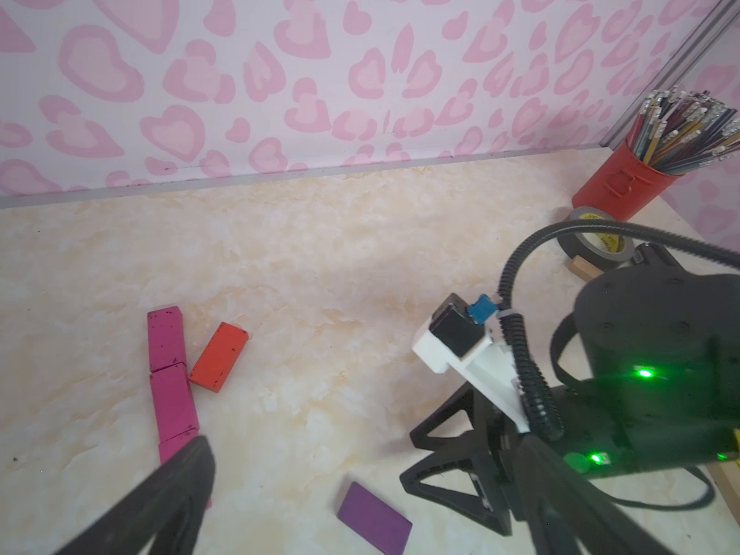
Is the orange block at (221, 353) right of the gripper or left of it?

left

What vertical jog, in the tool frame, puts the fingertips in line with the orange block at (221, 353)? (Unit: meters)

0.118 meters down

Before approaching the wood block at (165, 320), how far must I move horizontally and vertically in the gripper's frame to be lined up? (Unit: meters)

0.203 meters left / 0.095 meters down

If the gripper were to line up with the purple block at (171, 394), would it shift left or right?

left

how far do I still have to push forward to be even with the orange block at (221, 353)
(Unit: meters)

approx. 0.183 meters

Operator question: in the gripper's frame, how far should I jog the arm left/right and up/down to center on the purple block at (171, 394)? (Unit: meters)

0.177 meters left / 0.132 meters down

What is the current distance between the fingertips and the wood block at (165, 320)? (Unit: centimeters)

approx. 30.3 centimeters

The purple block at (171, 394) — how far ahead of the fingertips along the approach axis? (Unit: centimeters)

approx. 14.6 centimeters

